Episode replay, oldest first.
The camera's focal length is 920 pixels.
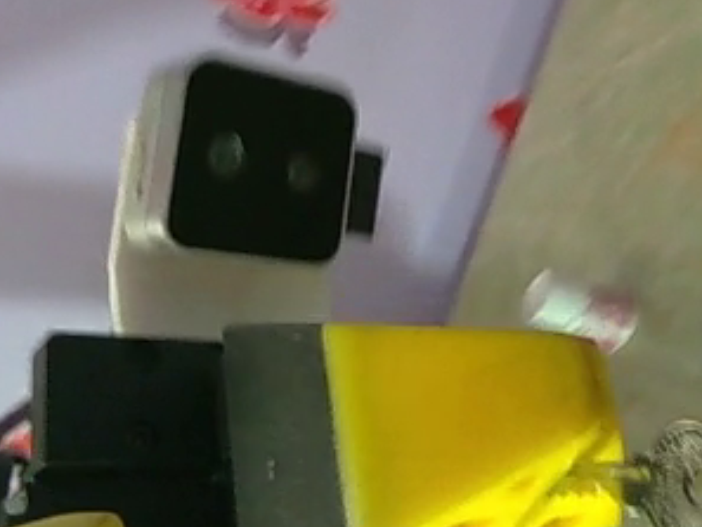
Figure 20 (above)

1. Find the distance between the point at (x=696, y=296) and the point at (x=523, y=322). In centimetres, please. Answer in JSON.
{"answer_cm": 18.6}
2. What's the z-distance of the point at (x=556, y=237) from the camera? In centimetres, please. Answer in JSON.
{"answer_cm": 58.4}
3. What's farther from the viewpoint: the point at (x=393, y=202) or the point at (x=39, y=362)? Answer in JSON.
{"answer": "point at (x=393, y=202)"}
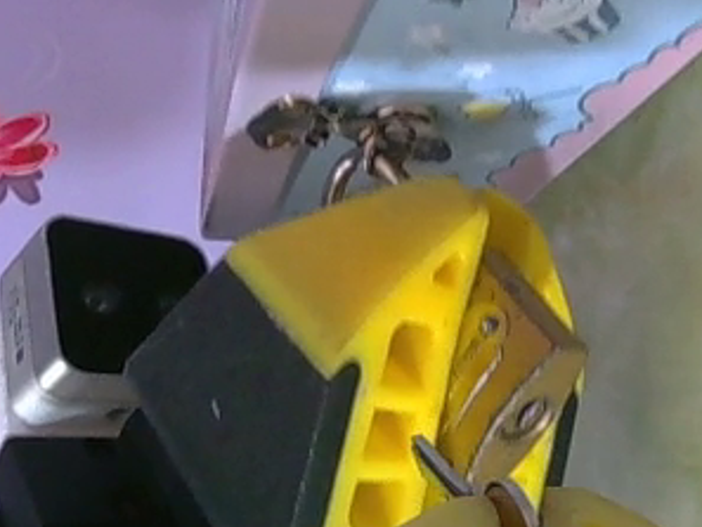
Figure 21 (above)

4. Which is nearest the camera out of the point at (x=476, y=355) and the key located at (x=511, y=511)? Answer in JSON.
{"answer": "key located at (x=511, y=511)"}
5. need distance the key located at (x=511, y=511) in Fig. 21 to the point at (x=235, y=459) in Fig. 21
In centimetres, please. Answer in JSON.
{"answer_cm": 6.8}
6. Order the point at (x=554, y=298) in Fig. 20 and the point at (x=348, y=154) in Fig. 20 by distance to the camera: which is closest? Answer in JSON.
{"answer": "point at (x=348, y=154) in Fig. 20"}
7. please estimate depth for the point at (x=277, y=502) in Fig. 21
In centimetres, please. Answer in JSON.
{"answer_cm": 13.8}
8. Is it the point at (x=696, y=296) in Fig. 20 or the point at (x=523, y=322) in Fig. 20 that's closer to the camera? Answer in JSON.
{"answer": "point at (x=696, y=296) in Fig. 20"}
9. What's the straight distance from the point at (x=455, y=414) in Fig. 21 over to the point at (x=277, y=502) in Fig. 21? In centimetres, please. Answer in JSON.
{"answer_cm": 3.0}
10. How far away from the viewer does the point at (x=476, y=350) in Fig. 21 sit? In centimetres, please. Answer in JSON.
{"answer_cm": 14.6}
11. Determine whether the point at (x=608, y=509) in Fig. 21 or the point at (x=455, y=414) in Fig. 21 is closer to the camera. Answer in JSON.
{"answer": "point at (x=608, y=509) in Fig. 21"}
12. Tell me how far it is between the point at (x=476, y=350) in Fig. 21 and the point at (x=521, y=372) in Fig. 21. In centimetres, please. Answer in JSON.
{"answer_cm": 0.9}
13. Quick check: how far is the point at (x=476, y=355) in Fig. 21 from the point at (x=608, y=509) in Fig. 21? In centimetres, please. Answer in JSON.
{"answer_cm": 6.1}
